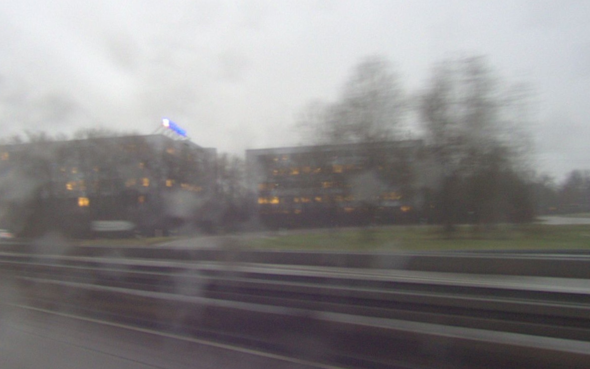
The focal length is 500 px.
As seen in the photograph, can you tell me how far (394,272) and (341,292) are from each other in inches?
26.5

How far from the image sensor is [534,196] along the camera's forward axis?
121 ft

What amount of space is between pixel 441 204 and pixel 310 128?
13.0 m

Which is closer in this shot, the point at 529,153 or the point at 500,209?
the point at 529,153

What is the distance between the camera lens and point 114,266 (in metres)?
9.92

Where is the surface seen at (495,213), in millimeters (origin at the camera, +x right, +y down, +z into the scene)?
(14579, 2169, 39738)

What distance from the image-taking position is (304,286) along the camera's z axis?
656 cm

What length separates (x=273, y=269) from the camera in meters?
7.10

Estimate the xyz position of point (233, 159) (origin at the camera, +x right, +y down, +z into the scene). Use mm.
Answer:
(-9621, -3731, 77254)

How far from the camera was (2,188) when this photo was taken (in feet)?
188

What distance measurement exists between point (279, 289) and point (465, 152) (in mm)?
31641

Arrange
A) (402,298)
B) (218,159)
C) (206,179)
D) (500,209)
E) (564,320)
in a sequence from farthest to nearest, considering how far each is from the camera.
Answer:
(218,159) → (206,179) → (500,209) → (402,298) → (564,320)

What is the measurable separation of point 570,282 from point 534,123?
35.0 metres

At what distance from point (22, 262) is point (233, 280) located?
707 centimetres

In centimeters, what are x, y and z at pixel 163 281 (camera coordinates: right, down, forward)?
(-216, 155, 794)

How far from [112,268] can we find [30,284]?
3921mm

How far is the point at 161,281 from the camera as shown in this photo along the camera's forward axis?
797 centimetres

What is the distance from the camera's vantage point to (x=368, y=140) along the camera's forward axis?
119 feet

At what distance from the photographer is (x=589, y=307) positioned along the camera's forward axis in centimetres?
491

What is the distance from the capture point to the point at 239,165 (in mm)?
77424

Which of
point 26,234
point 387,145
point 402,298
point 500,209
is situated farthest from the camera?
point 26,234

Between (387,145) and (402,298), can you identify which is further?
(387,145)

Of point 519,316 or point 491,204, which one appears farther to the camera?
point 491,204
